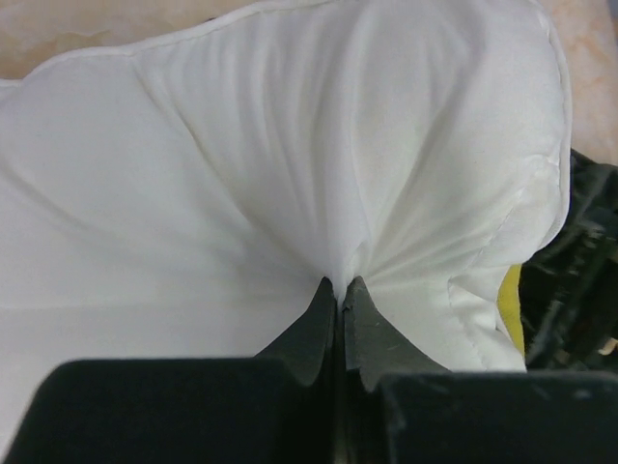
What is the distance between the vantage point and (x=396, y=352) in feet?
0.28

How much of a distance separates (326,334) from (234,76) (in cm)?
16.1

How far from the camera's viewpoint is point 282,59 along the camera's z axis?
204 millimetres

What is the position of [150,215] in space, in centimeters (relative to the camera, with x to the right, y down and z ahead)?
(-8.5, -0.9, 23.1)

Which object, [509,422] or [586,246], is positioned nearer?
[509,422]

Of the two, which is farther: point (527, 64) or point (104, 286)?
point (104, 286)

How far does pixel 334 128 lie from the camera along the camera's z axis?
16.9 centimetres

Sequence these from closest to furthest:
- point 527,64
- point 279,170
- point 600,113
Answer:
1. point 527,64
2. point 279,170
3. point 600,113

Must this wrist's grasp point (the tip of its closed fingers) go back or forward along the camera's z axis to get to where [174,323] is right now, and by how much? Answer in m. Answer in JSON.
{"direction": "forward", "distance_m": 0.084}

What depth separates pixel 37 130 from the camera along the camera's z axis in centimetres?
23.2

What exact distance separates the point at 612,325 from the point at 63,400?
25.7 centimetres

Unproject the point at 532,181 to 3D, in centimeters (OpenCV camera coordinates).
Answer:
(8.2, -1.9, 14.7)

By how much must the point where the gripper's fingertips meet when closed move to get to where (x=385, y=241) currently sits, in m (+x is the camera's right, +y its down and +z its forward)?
(0.016, -0.016, 0.004)

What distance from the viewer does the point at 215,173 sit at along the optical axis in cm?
22.4

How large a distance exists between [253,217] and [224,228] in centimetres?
1.9

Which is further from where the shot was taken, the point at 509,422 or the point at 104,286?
the point at 104,286

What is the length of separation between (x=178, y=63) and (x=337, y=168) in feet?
0.39

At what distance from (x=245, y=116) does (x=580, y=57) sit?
529 millimetres

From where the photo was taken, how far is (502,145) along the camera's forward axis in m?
0.15

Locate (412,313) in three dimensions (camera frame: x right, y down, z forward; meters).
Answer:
(0.038, 0.030, 0.148)

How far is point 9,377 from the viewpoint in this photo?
0.24m

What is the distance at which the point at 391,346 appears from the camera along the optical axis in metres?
0.09

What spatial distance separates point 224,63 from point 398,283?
0.14 m

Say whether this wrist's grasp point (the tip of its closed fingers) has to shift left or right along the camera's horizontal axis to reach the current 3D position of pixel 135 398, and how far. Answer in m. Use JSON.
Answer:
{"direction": "left", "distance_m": 0.026}

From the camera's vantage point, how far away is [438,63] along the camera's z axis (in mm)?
157

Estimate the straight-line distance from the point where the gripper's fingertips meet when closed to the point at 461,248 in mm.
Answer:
46

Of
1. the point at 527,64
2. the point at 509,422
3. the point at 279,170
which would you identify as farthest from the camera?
the point at 279,170
